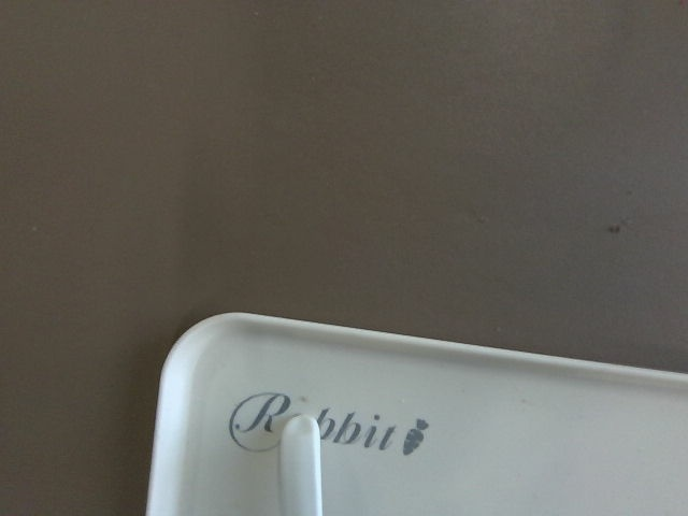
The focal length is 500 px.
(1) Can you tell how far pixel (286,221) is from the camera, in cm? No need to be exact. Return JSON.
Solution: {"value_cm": 22}
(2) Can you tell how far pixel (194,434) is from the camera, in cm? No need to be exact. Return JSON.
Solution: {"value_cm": 23}
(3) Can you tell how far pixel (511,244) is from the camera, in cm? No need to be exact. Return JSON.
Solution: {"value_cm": 21}
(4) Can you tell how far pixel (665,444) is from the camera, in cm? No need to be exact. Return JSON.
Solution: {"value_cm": 21}
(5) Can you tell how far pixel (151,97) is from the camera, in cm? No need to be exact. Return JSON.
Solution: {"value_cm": 23}
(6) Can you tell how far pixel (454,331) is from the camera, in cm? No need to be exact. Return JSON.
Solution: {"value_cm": 22}
